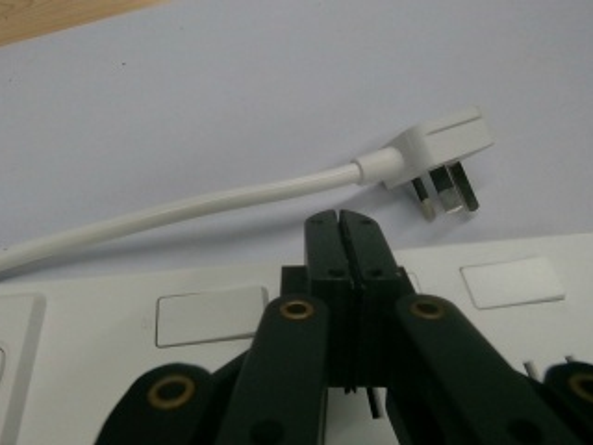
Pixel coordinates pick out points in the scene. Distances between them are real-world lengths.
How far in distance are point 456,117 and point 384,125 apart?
0.05 metres

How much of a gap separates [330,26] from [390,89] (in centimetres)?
6.3

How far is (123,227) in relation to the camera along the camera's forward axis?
0.13 metres

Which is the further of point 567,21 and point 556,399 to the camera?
point 567,21

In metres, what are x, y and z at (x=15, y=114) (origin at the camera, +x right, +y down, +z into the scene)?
(-0.126, -0.049, 0.179)

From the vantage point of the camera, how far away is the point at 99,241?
0.14 metres

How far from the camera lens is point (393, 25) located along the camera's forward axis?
0.806 feet

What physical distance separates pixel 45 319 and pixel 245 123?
117mm

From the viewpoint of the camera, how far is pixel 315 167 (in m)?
0.17

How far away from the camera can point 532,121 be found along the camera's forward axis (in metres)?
0.20

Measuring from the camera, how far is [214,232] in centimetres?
15.2

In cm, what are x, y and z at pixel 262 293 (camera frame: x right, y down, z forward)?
(-1.0, 2.0, 11.2)

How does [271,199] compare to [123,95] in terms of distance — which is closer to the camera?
[271,199]

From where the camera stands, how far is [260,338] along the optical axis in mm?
64

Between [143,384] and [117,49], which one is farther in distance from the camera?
[117,49]

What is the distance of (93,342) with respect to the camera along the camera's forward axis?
0.10 m

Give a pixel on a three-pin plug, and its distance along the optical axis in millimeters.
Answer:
[445, 158], 141 millimeters

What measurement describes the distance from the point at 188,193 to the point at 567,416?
0.14 meters
